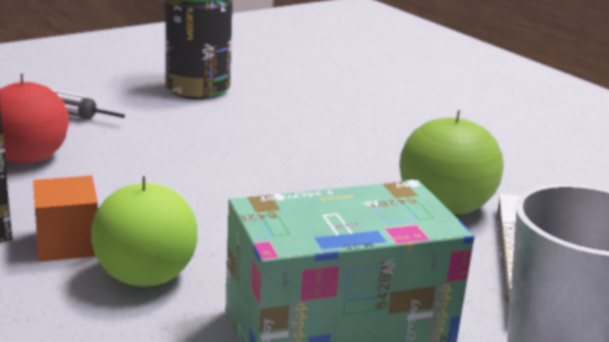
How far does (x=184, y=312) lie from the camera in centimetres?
53.1

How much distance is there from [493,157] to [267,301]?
0.829ft

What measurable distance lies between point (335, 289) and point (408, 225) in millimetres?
56

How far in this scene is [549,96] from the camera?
0.917m

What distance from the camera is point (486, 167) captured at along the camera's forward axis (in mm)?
633

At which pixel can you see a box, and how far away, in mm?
[344,278], 465 mm

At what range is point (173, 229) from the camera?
1.727 feet

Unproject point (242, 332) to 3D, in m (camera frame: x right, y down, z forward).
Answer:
(-0.036, 0.093, 0.497)

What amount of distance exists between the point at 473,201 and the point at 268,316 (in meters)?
0.236

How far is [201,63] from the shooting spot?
0.831 meters

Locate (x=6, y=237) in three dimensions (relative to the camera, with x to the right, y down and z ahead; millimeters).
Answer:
(-208, 47, 588)

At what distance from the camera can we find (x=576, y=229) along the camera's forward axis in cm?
48.6

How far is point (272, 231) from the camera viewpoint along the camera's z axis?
0.470m

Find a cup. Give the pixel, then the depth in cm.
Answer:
[577,293], 43.0 cm

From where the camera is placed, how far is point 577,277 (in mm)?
425
